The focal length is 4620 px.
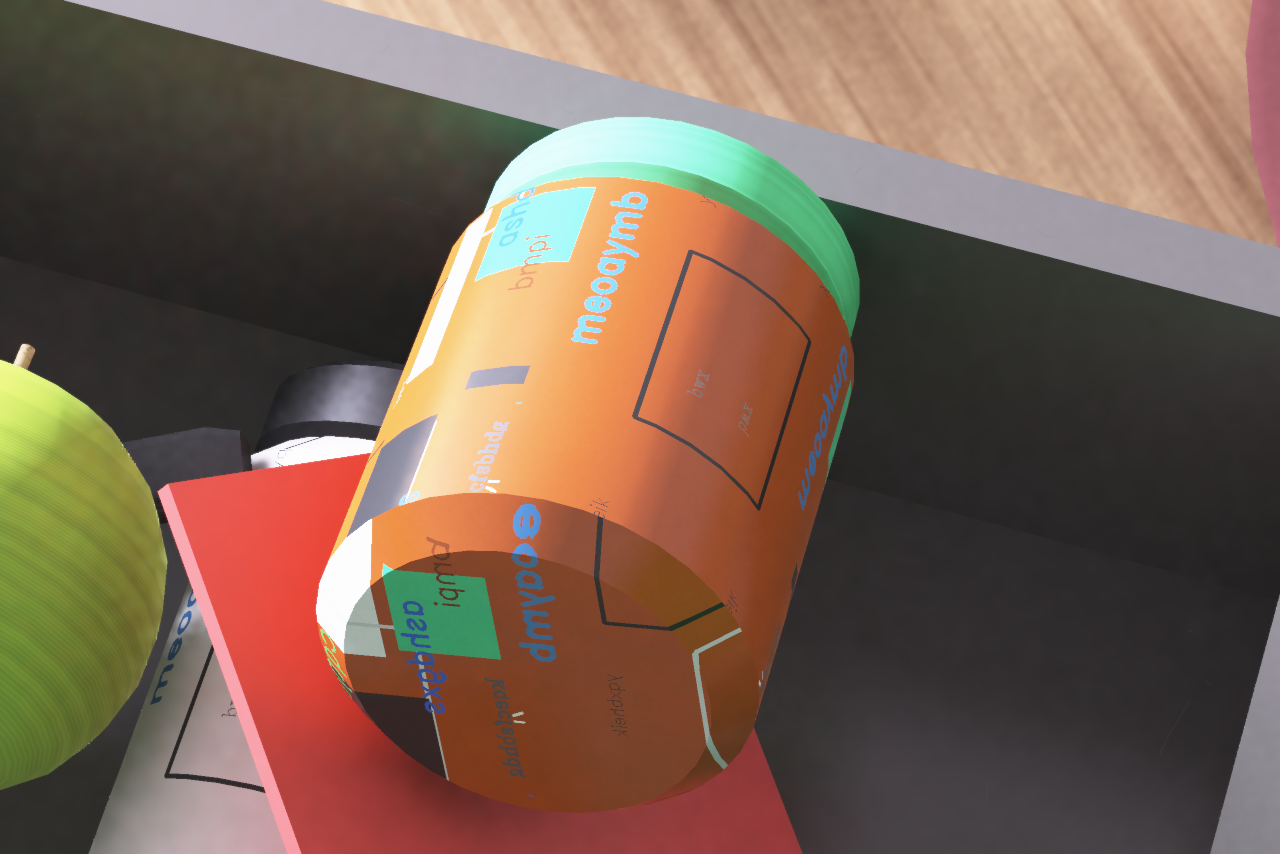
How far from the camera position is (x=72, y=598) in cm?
73.1

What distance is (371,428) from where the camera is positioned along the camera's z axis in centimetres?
79.0

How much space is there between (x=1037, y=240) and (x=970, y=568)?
0.386 feet

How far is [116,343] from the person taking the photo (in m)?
0.874

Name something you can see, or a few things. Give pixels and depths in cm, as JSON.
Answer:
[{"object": "jar", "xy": [599, 471], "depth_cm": 68.2}]

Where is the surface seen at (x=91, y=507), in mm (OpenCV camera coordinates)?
(-87, 13, 735)

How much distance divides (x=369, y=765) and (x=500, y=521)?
65mm

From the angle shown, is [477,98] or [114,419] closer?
[477,98]

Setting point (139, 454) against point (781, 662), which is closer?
point (139, 454)

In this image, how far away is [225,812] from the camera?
0.760 m

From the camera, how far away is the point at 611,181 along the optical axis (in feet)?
2.382

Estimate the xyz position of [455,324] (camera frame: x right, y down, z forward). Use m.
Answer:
(-0.029, -0.016, 0.716)

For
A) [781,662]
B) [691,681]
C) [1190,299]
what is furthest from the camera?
[781,662]

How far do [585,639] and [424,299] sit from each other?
165 millimetres

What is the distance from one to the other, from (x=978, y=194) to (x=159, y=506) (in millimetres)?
151

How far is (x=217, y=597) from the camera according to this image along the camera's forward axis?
720mm

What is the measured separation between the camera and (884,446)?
836mm

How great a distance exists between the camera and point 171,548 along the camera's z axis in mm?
857
